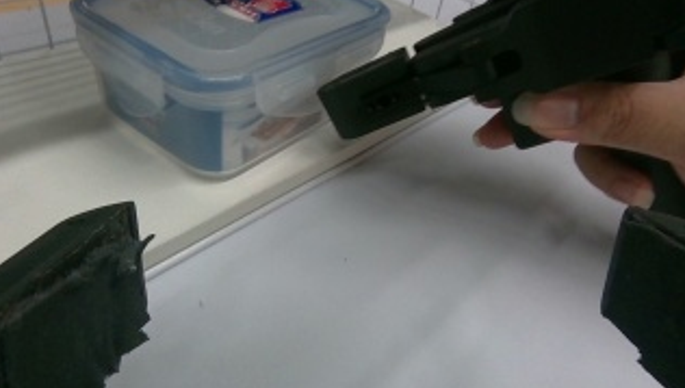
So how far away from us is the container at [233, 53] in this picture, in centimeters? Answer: 18.0
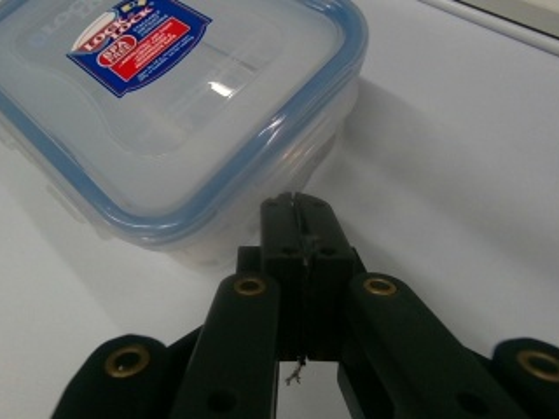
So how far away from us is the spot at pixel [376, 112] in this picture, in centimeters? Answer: 15.3
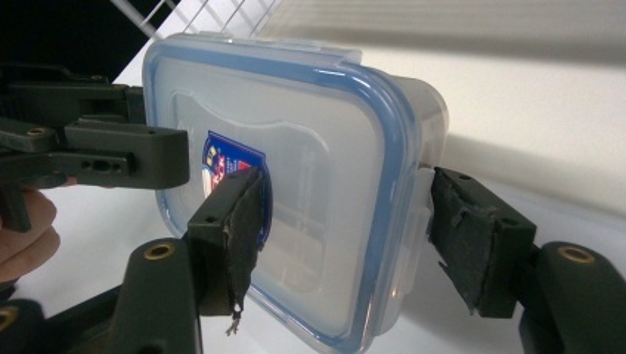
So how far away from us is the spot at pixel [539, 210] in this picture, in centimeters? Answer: 16.3
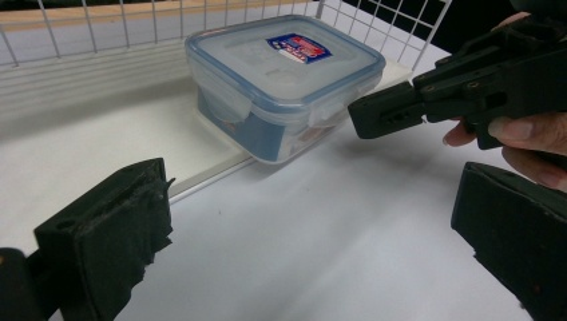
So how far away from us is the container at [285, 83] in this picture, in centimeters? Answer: 16.3
